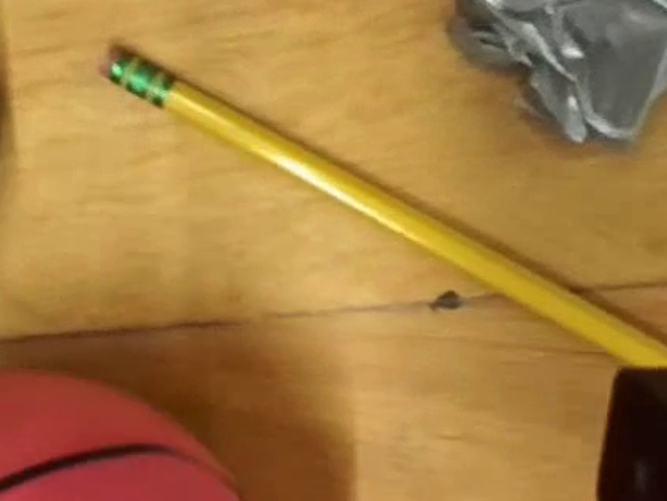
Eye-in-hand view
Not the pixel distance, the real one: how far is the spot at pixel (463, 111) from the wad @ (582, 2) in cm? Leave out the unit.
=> 3.7
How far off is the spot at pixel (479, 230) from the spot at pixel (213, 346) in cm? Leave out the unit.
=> 6.6
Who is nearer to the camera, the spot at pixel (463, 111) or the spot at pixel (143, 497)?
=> spot at pixel (143, 497)
